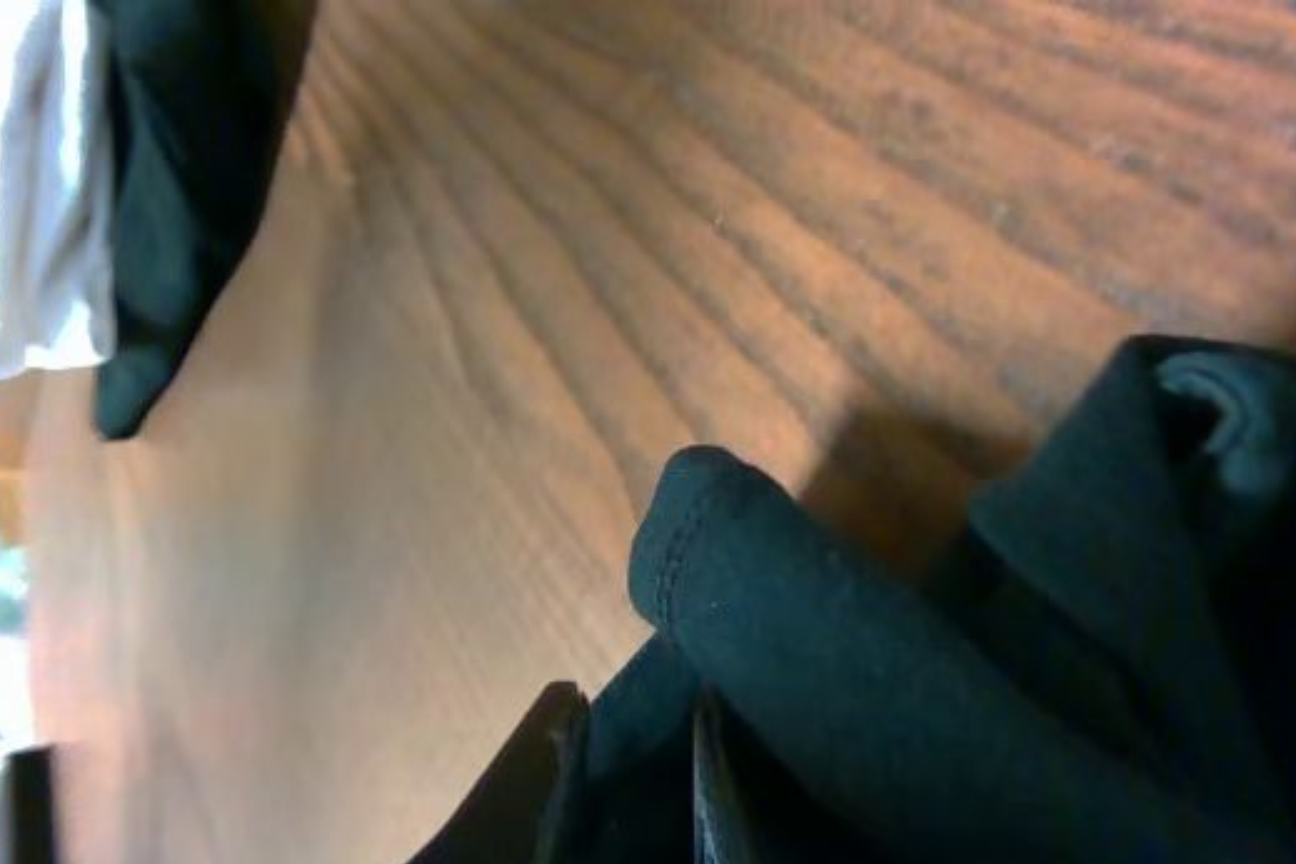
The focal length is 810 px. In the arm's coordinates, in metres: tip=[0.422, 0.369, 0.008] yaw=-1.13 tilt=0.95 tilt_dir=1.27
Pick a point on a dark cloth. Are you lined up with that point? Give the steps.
Dark cloth: at (191, 46)
Spot straight below the gripper: (640, 743)
Offset right in the picture ≈ -0.198 m
Offset up in the picture ≈ 0.185 m
Picture right, in the arm's axes = (cos(yaw), sin(yaw)) = (cos(-1.13), sin(-1.13)) = (0.427, -0.904)
Picture up, in the arm's axes = (-sin(yaw), cos(yaw)) = (0.904, 0.427)
Move = offset right * picture right + offset up * picture up = -0.198 * (0.427, -0.904) + 0.185 * (0.904, 0.427) = (0.083, 0.258) m
New position = tip + move = (0.422, 0.369) + (0.083, 0.258) = (0.505, 0.627) m
Length of the move = sqrt(0.083^2 + 0.258^2) = 0.271 m
Lined up (within 0.02 m)? 0.271 >= 0.02, so no
